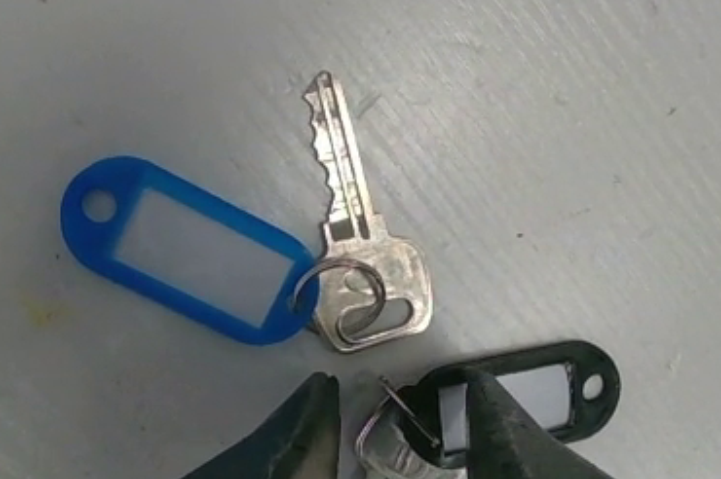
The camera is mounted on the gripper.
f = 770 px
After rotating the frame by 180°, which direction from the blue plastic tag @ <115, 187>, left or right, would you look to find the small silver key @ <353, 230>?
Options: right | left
left
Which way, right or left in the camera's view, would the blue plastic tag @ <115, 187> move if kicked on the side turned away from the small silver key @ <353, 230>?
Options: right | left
right
